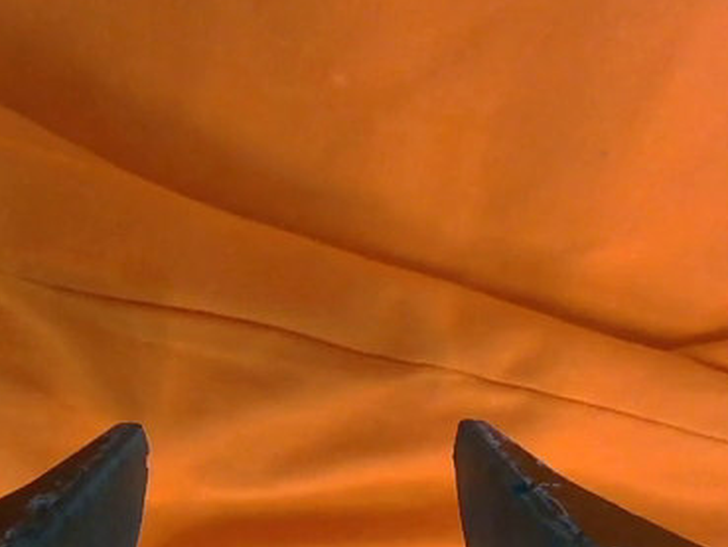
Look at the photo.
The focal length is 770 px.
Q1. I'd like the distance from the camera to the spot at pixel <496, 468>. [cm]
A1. 12.3 centimeters.

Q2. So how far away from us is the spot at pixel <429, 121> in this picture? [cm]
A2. Estimated at 15.1 centimeters.

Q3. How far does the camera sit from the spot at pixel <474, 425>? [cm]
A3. Looks like 14.7 centimeters.

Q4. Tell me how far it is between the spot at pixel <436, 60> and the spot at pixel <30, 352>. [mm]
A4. They're about 99 millimeters apart.

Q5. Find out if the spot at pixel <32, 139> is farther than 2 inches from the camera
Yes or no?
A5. yes

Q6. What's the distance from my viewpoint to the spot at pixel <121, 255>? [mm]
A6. About 150 millimeters.

